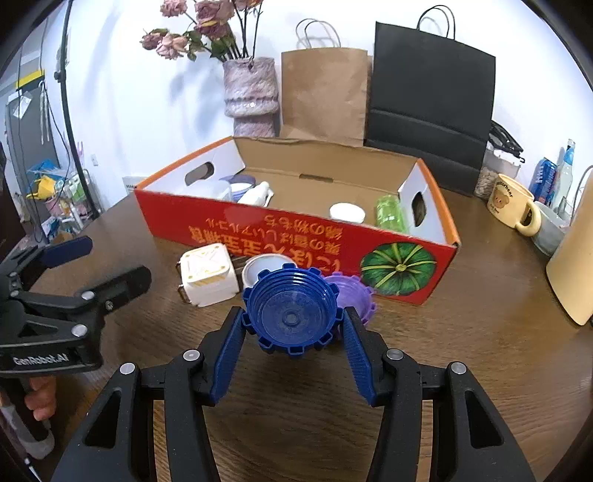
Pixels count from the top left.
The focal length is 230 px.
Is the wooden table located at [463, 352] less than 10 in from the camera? yes
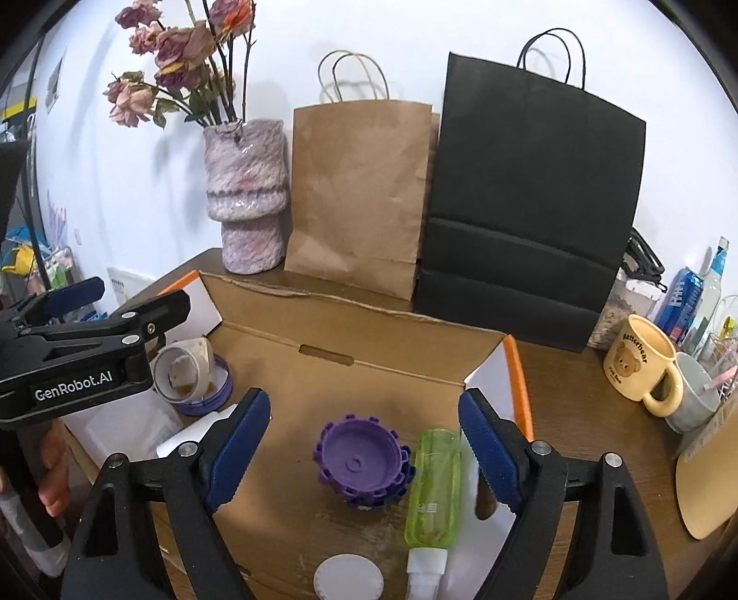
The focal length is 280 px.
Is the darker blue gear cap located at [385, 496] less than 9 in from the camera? yes
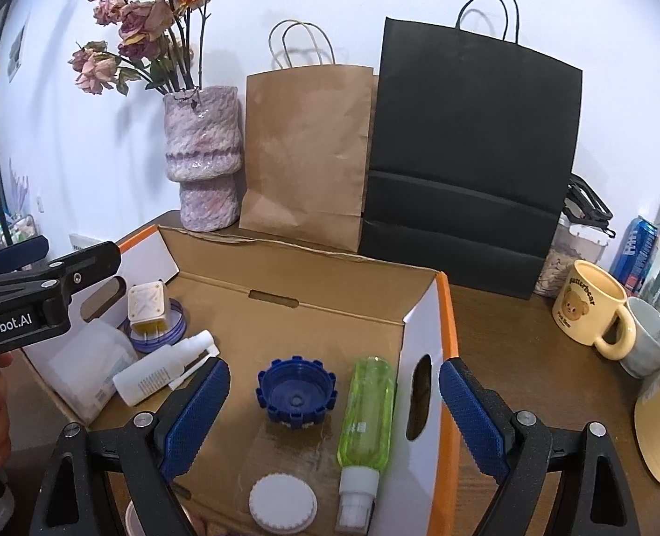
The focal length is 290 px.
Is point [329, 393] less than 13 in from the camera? yes
